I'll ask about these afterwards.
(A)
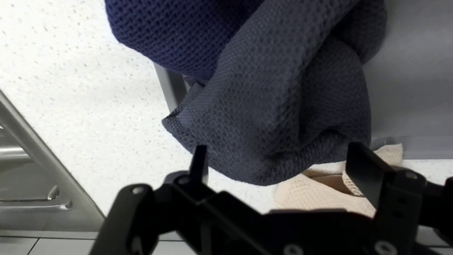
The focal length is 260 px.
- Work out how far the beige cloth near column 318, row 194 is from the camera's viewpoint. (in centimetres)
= 32.4
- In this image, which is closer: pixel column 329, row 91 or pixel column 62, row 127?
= pixel column 329, row 91
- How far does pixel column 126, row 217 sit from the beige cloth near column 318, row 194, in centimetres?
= 28.2
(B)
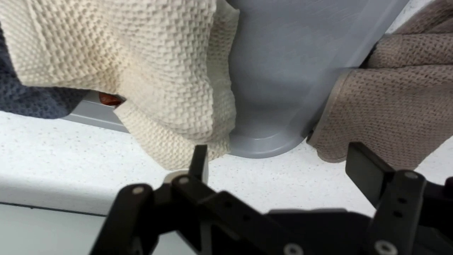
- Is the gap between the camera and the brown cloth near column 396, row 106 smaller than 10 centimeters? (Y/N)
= N.
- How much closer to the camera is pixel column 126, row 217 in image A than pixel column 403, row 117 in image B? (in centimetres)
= 16.8
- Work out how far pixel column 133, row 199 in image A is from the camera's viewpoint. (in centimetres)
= 10.0
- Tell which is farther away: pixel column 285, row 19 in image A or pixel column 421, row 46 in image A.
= pixel column 421, row 46 in image A
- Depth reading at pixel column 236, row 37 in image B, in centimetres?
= 22.9
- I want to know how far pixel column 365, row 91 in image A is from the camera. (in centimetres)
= 18.8
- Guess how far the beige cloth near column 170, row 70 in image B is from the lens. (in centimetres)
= 16.4
